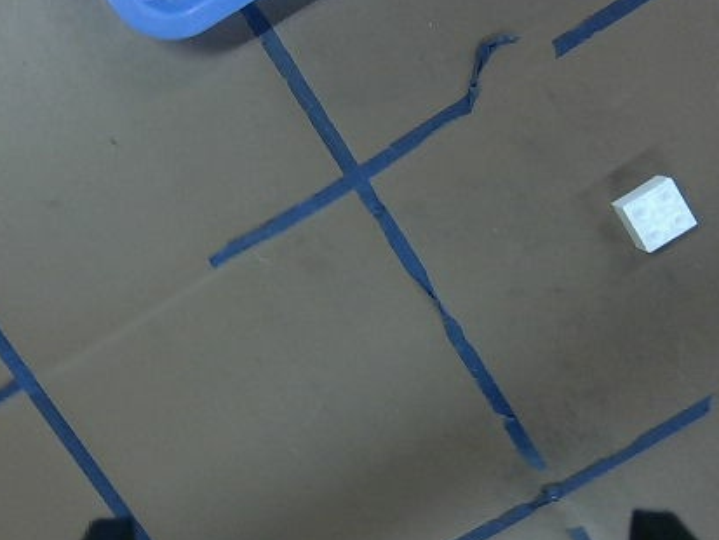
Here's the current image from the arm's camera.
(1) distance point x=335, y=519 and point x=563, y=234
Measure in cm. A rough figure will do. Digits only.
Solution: 23
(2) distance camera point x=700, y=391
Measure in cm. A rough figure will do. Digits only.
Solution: 51
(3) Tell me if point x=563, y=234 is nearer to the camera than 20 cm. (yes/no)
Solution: No.
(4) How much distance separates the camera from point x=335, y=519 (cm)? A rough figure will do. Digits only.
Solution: 52
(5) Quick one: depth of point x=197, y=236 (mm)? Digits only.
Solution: 483
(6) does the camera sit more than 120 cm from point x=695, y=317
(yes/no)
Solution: No.
